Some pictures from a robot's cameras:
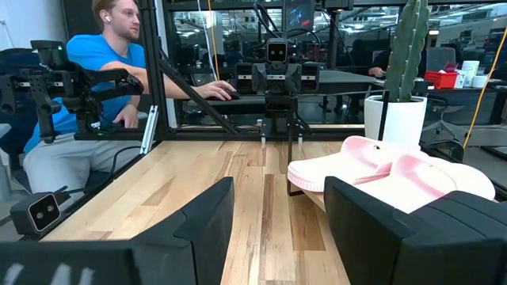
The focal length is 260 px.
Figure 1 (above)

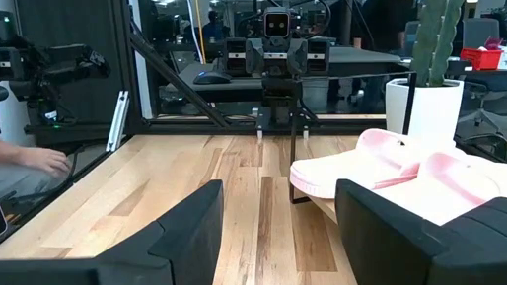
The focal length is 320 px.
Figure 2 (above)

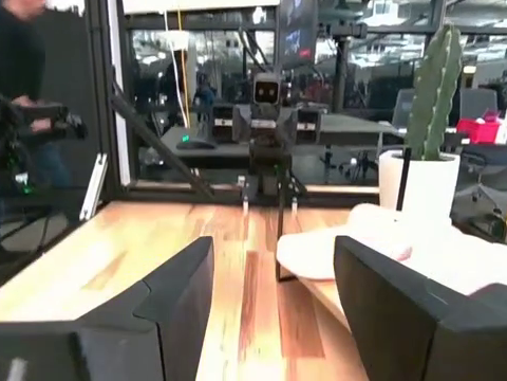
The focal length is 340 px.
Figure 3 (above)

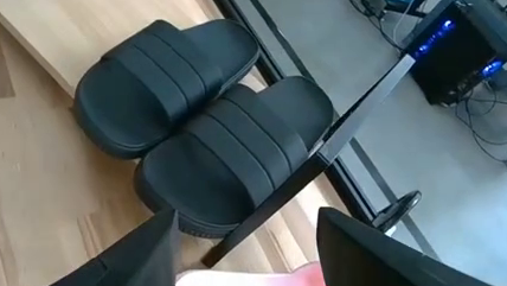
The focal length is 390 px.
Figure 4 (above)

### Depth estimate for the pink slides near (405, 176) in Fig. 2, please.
395 mm

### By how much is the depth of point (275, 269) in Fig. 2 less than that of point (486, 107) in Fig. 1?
3342 mm

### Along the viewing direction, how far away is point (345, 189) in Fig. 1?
90 mm

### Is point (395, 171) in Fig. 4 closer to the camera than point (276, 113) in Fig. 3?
no

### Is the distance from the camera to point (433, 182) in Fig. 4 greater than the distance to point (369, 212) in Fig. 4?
yes

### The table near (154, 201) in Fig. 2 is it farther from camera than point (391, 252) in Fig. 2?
yes

